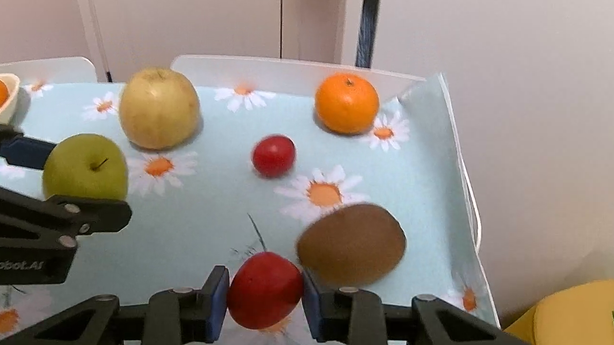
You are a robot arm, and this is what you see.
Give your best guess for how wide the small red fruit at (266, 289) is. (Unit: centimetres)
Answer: 2.6 cm
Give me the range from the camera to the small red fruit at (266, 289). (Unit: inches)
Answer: 5.0 in
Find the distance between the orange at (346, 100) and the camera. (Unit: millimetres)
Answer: 293 mm
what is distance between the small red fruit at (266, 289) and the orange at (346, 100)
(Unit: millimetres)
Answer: 213 mm
